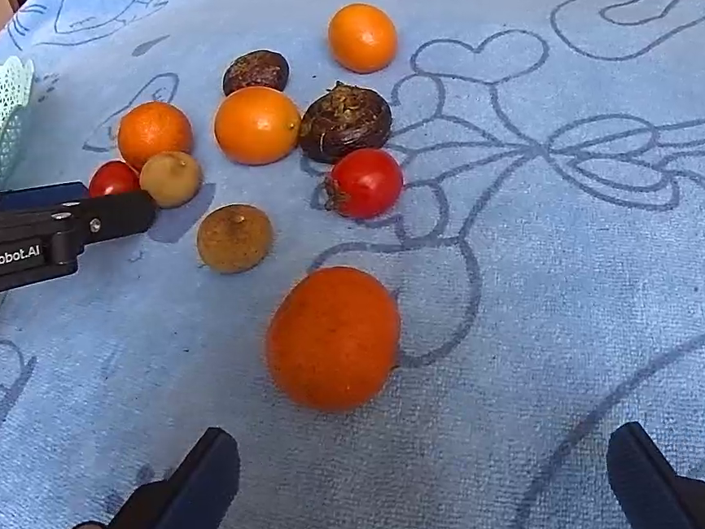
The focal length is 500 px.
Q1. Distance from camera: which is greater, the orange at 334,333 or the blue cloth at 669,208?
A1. blue cloth

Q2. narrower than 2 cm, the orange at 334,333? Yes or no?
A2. No.

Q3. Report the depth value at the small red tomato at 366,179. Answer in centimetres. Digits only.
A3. 17.7

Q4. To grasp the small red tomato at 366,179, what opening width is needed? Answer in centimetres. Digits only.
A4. 2.9

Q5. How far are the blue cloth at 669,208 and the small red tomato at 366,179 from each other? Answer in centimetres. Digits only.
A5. 11.7

